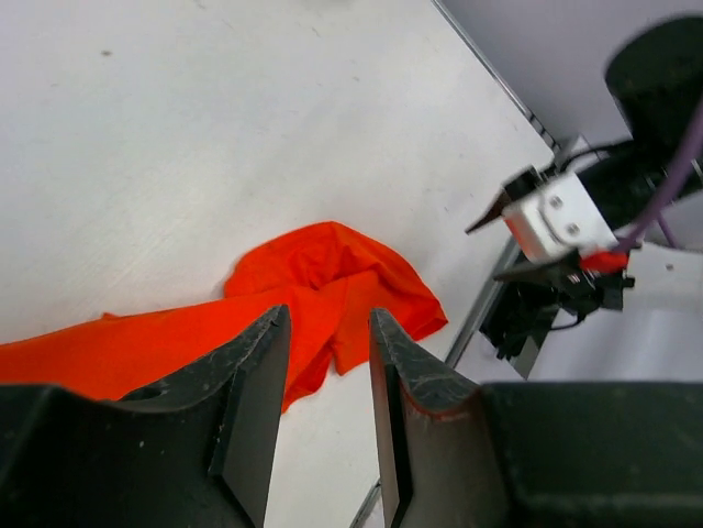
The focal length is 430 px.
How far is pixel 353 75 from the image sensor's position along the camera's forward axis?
20.48 inches

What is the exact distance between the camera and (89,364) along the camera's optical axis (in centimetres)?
32.2

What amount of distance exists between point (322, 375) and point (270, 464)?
1.035ft

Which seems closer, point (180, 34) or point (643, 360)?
point (180, 34)

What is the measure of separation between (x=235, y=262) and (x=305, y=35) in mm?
280

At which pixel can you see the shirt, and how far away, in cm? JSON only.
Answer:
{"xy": [320, 276], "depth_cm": 45.0}

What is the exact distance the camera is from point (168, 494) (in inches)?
2.37

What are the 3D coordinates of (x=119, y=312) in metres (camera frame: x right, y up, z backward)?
(-0.197, -0.039, -0.376)

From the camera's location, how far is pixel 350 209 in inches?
19.51

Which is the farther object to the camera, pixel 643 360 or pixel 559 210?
pixel 643 360

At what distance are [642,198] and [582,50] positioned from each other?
1.310 ft

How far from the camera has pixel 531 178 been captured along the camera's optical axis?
351mm

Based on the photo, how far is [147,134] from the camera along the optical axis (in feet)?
1.329

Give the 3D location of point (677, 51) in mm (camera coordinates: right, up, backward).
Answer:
(193, 125, -247)

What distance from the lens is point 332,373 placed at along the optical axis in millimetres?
461

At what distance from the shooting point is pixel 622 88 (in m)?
0.261

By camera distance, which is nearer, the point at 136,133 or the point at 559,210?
the point at 559,210

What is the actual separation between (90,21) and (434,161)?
0.401 metres
